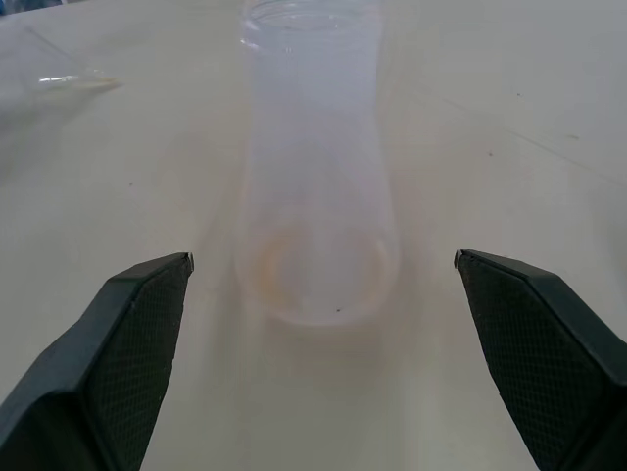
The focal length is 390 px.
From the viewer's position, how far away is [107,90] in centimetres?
33.7

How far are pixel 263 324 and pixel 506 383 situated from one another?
0.121m

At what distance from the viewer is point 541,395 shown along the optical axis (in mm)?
67

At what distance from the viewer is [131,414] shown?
65 mm

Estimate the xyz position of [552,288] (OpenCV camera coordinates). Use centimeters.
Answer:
(4.4, 1.0, 6.9)

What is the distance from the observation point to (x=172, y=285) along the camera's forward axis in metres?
0.087

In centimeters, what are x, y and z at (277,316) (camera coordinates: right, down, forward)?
(-1.4, 3.8, 18.2)

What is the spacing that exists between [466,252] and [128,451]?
8.4cm

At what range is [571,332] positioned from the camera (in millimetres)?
61

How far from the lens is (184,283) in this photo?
96 millimetres

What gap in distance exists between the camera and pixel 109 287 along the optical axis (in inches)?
2.76

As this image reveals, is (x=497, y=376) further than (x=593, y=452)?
Yes

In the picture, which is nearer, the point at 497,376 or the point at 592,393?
the point at 592,393

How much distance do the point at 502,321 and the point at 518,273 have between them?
1.1cm

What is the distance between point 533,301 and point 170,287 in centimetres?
7.2

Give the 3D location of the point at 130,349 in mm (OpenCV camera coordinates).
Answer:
(-30, 19, 65)

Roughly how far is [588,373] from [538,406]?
14 millimetres

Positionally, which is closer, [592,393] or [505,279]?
[592,393]

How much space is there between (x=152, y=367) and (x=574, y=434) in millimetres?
73

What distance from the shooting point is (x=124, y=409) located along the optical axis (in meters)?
0.063

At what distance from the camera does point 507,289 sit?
0.077 m
